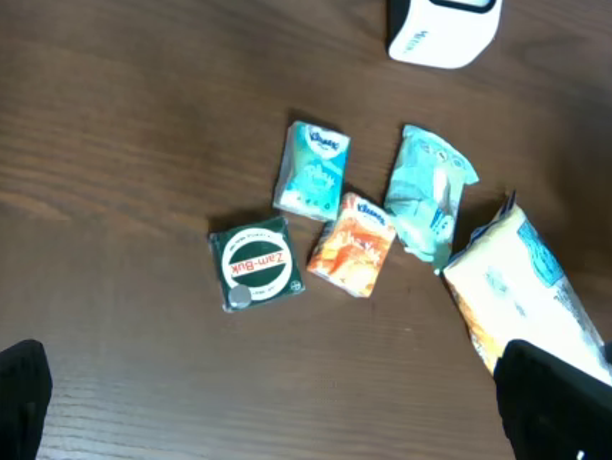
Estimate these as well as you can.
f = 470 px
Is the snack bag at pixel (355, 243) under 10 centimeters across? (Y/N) Y
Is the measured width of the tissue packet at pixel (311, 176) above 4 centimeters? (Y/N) Y
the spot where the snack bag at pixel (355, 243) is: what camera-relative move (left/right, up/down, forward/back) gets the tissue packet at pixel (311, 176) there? 3.6 centimeters right, 5.4 centimeters down, 0.0 centimeters back
